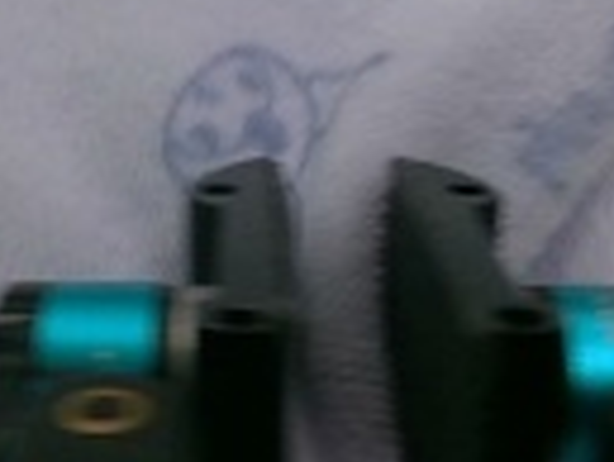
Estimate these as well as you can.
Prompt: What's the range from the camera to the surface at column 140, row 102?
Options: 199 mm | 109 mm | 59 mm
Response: 109 mm

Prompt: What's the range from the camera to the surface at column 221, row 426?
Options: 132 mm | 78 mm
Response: 78 mm

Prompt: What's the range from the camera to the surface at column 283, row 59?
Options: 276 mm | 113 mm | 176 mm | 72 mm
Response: 113 mm

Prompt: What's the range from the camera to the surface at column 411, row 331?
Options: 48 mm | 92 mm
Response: 92 mm

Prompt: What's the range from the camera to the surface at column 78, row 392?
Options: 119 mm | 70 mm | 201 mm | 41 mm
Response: 70 mm

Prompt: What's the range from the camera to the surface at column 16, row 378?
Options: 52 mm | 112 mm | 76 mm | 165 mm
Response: 76 mm

